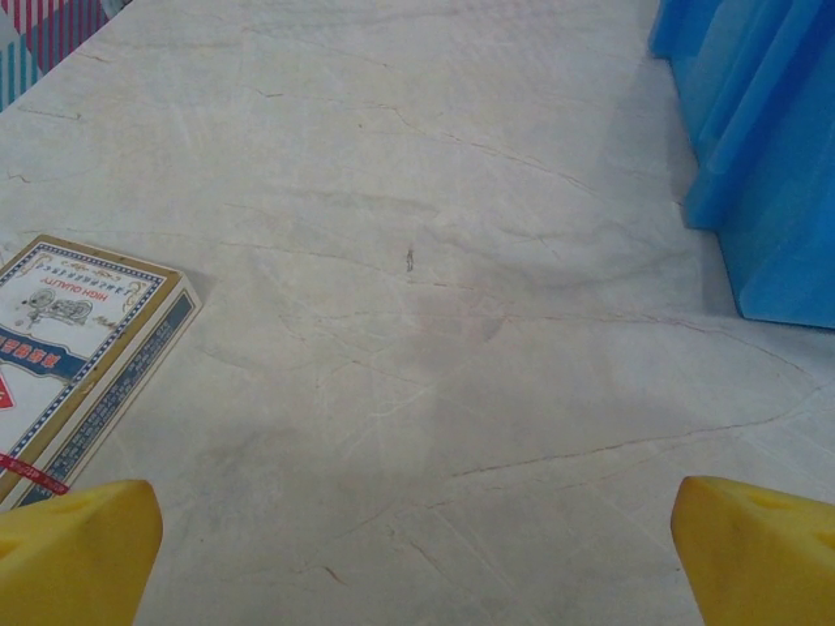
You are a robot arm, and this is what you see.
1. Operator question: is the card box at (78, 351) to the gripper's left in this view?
Yep.
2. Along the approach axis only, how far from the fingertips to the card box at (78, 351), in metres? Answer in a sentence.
In the pointing direction, the distance still to close between the jaws and the card box at (78, 351) is 0.06 metres.
